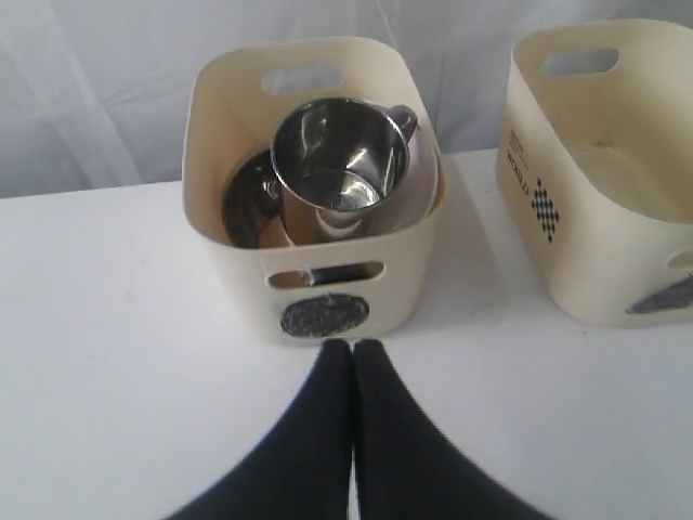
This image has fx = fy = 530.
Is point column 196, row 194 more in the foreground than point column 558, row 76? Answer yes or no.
Yes

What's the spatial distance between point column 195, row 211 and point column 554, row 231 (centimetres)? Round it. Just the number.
27

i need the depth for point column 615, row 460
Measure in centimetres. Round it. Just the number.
37

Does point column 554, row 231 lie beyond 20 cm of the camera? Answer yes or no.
Yes

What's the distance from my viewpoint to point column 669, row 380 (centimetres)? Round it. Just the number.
41

